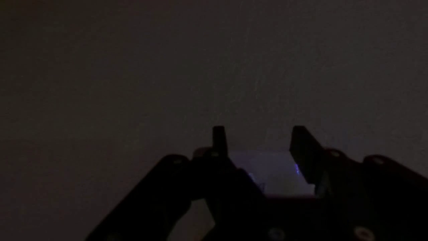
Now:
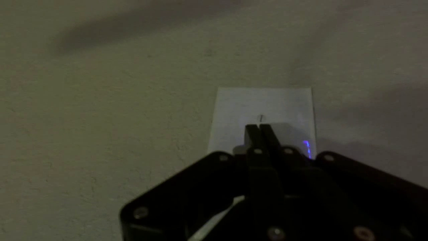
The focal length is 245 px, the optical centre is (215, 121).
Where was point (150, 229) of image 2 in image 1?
on the gripper
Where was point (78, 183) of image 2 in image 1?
out of view
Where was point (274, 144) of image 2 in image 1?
on the gripper
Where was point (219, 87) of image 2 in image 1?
hidden
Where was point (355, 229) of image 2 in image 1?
on the gripper
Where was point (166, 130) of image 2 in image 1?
hidden
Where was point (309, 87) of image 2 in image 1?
hidden
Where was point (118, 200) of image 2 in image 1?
out of view
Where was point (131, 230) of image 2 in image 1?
on the gripper
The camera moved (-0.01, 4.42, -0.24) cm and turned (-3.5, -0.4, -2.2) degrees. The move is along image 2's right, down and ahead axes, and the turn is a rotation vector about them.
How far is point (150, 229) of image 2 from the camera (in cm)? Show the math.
Match in image 1: it moves with the camera, so can't triangulate
Estimated depth ≈ 8.3 cm
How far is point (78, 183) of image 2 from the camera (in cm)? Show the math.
Match in image 1: out of view, so can't triangulate
Estimated depth ≈ 20.4 cm
